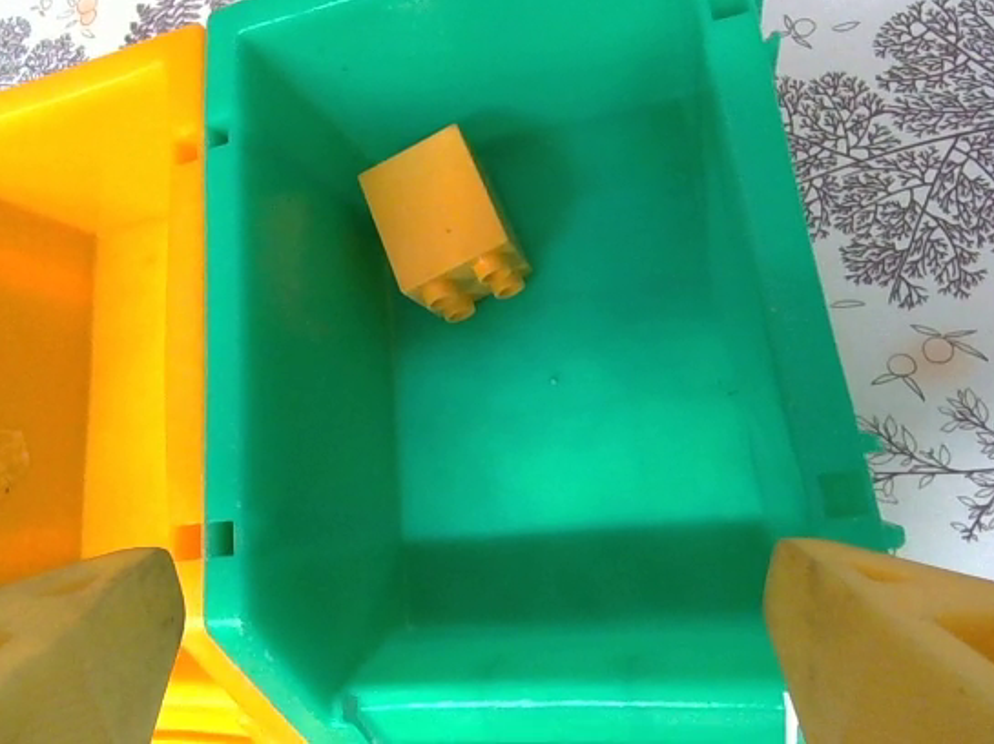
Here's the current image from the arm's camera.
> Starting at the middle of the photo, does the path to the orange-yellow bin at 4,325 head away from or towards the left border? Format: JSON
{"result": "towards"}
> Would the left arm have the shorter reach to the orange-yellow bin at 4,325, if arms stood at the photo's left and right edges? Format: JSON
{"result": "yes"}
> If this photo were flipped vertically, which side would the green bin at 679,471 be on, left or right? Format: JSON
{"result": "right"}
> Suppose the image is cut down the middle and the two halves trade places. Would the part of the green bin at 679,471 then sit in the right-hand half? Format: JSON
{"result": "no"}
